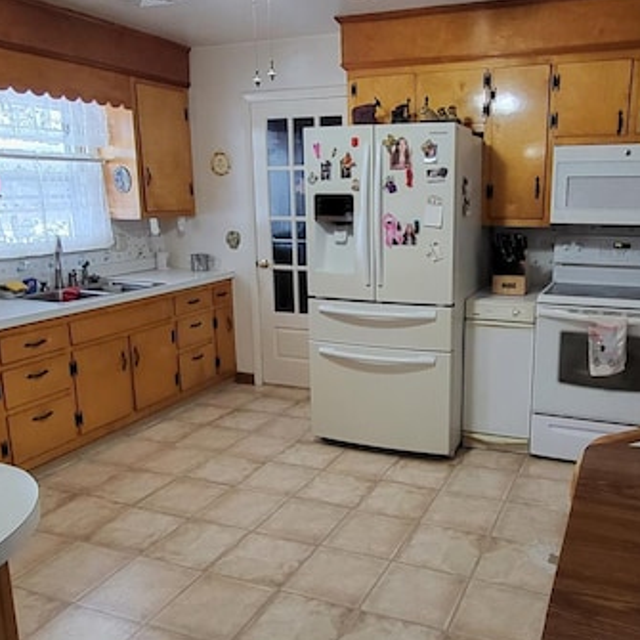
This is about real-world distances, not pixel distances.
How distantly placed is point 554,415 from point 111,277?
3107 millimetres

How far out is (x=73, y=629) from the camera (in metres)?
2.24

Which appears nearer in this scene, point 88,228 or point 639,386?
point 639,386

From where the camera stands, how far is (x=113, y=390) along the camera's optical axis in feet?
12.7

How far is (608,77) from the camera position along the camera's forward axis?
10.3ft

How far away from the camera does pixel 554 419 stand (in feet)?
10.5

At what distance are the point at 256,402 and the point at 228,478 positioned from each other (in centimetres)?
124

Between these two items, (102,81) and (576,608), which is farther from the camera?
(102,81)

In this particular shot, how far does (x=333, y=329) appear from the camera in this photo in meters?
3.54

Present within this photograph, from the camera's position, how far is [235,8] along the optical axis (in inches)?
143

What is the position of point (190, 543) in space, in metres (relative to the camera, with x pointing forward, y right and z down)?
(2.73, -0.53, 0.95)

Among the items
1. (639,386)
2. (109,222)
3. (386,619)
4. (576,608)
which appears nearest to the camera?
(576,608)

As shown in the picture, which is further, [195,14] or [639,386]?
[195,14]

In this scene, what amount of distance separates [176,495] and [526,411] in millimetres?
1877

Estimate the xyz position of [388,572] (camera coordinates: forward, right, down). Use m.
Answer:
(2.41, 0.28, 0.99)

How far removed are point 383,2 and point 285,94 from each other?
1130 mm

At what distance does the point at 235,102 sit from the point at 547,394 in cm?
300

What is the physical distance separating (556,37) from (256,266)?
8.40 feet

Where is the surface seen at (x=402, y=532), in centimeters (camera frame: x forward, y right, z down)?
(270, 37, 93)

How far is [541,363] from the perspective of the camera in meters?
3.20

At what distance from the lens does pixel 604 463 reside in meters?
1.54

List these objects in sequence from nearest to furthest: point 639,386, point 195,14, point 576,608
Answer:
point 576,608 → point 639,386 → point 195,14

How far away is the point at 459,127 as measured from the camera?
3082 mm
